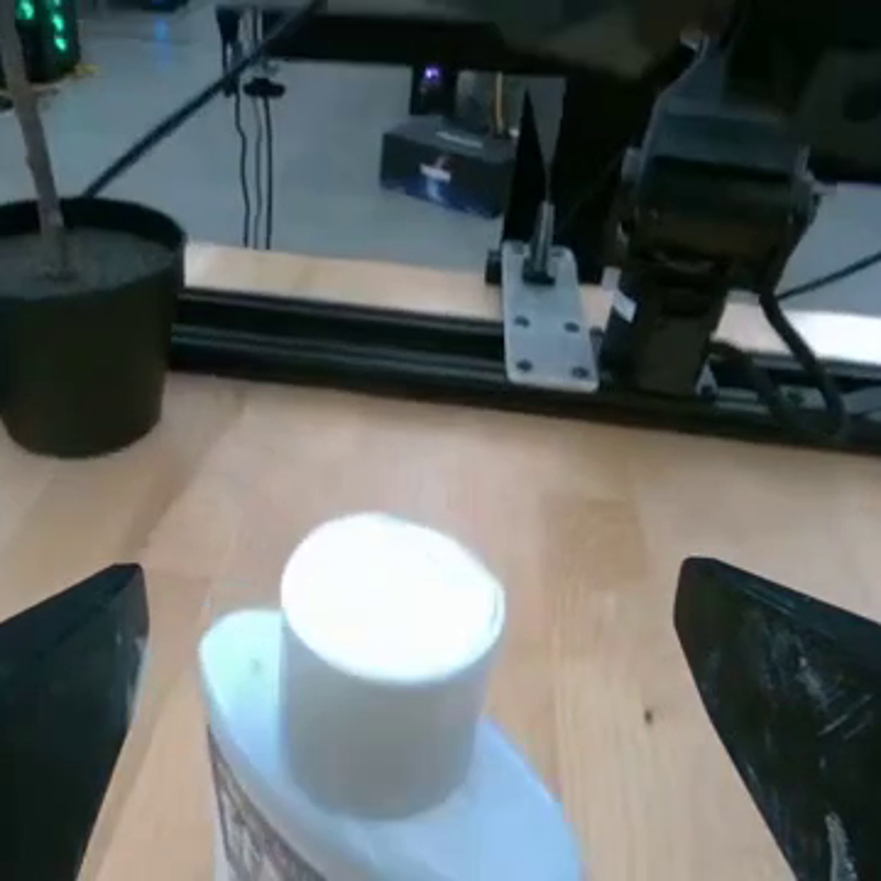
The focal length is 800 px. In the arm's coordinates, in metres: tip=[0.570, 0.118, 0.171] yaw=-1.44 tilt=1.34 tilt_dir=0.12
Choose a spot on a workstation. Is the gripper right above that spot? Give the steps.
Workstation: at (358, 402)
Spot straight below the gripper: below the image
Gap right in the image ≈ 0.006 m
Gap up in the image ≈ 0.306 m
Image right, in the arm's axes = (cos(yaw), sin(yaw)) = (cos(-1.44), sin(-1.44)) = (0.130, -0.991)
Image up, in the arm's axes = (-sin(yaw), cos(yaw)) = (0.991, 0.130)
Move = gap right * image right + gap up * image up = 0.006 * (0.130, -0.991) + 0.306 * (0.991, 0.130) = (0.304, 0.034) m
Goal = tip + move = (0.570, 0.118) + (0.304, 0.034) = (0.874, 0.152) m
Distance to move = sqrt(0.304^2 + 0.034^2) = 0.306 m
Lined up (within 0.02 m)? 0.306 >= 0.02, so no
